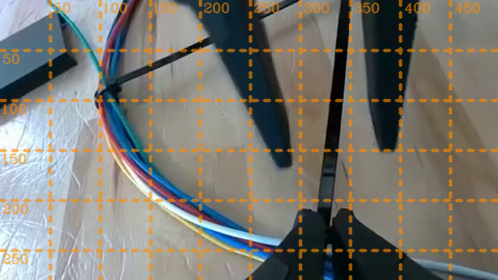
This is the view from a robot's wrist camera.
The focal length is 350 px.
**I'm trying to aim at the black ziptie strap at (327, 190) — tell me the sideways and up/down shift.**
Right by 0.3 cm, up by 0.3 cm.

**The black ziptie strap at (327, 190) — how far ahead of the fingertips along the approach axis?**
2.4 cm.

